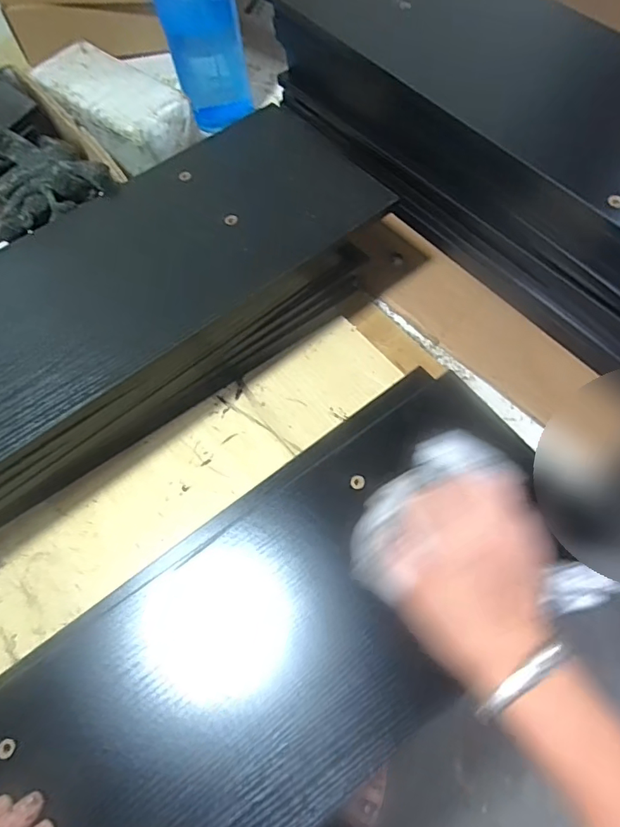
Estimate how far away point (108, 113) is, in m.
0.617
